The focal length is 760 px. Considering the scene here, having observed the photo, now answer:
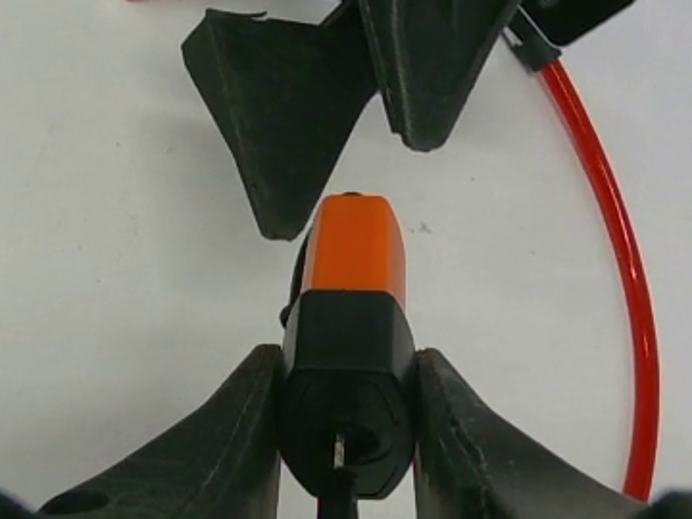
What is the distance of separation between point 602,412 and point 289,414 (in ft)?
1.113

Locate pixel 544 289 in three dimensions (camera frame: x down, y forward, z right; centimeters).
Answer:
(1.7, 41.8, 11.1)

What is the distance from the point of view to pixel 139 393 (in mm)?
288

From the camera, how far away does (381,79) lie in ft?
0.568

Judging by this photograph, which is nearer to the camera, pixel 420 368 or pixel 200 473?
pixel 200 473

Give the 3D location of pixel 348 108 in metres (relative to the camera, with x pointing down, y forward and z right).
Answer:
(-0.051, 0.255, 0.001)

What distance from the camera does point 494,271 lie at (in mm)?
401

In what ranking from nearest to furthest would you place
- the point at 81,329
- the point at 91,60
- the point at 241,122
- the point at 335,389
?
the point at 335,389 < the point at 241,122 < the point at 81,329 < the point at 91,60

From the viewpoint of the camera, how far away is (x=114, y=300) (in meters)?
0.293

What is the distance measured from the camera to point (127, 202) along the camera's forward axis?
306 millimetres

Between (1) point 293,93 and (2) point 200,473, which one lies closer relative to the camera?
(2) point 200,473

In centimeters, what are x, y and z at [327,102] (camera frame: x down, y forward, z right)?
(-5.2, 25.0, -0.6)

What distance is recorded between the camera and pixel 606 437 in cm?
41.3

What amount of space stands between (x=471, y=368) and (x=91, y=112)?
0.698 ft

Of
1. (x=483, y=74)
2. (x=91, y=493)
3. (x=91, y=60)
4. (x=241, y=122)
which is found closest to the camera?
(x=91, y=493)

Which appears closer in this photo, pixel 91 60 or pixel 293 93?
pixel 293 93

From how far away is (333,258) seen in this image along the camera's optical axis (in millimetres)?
132

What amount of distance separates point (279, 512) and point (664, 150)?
1.202ft

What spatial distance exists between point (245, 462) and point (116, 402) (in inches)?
8.23

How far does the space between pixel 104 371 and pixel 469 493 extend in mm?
232

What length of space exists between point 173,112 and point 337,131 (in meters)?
0.110

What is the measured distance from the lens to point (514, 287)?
1.332 feet

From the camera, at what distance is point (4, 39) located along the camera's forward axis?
29.8 centimetres
